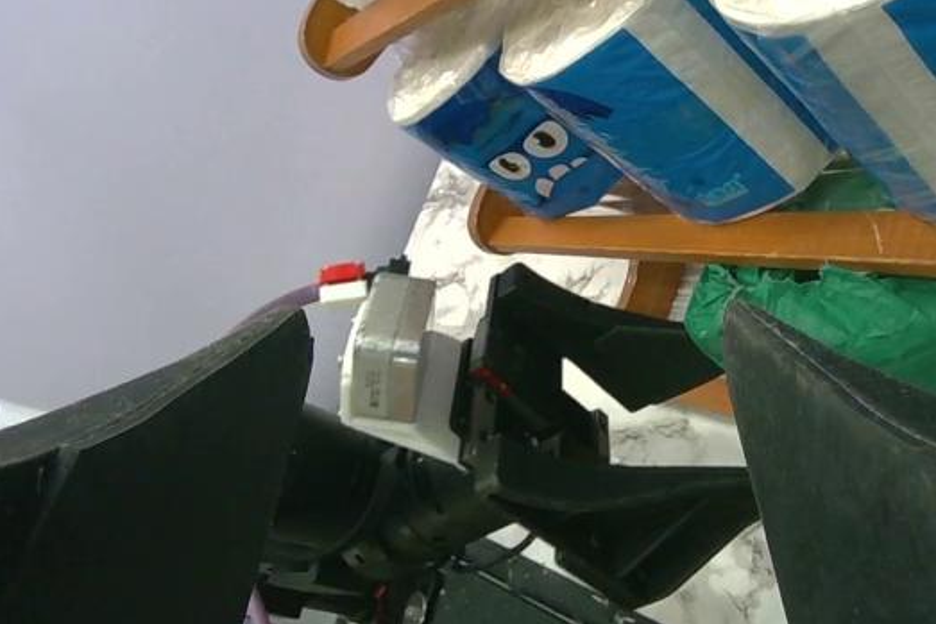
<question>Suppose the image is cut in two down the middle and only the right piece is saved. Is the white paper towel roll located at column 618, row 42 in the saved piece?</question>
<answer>yes</answer>
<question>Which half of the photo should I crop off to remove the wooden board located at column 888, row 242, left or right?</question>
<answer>right</answer>
